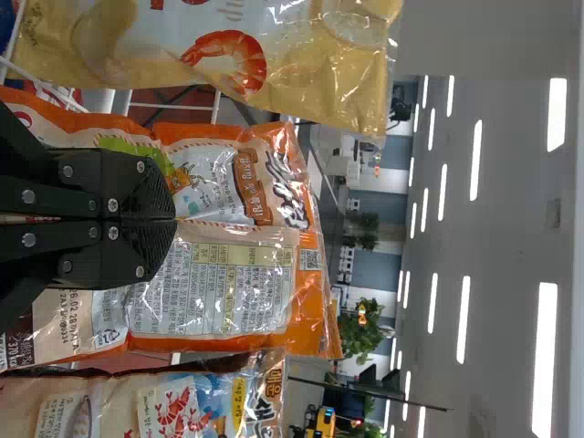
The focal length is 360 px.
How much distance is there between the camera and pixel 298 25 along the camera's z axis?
19.9 centimetres

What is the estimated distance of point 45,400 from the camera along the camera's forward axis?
185mm

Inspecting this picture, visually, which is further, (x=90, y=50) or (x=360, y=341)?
(x=360, y=341)

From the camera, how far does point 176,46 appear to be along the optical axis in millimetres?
199

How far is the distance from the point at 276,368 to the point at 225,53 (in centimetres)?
18.7

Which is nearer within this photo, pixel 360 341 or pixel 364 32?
pixel 364 32

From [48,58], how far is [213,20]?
11.5 cm

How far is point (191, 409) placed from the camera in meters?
0.19

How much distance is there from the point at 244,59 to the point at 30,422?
219mm

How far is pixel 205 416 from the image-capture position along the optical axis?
0.19 m

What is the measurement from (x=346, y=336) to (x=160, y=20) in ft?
22.85

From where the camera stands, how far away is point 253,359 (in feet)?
0.71

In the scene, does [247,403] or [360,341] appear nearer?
[247,403]

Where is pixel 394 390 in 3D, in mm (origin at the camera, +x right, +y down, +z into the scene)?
(1388, 2449, 5039)

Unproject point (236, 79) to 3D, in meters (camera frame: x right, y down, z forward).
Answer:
(-0.034, -0.080, 0.208)

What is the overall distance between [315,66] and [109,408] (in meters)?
0.21

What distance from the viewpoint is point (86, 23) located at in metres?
0.21

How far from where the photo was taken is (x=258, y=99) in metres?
0.22

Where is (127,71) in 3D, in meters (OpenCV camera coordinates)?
(-0.104, -0.090, 0.220)

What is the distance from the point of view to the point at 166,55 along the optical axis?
202 mm

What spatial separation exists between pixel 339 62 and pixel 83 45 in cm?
15.4
